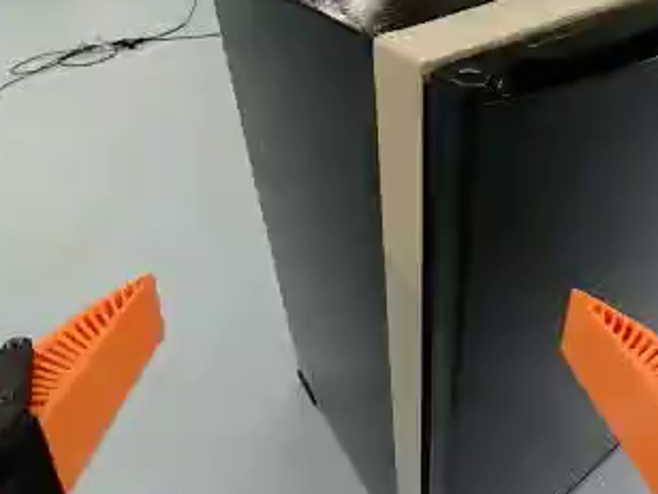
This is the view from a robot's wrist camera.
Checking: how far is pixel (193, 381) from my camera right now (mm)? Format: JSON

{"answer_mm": 1082}

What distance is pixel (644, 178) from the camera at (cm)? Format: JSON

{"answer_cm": 37.9}

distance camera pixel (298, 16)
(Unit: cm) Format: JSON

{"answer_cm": 36.8}

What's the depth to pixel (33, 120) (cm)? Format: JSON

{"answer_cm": 206.1}

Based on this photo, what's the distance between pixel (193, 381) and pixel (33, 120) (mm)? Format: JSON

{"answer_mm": 1534}

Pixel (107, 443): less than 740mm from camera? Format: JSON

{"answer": false}

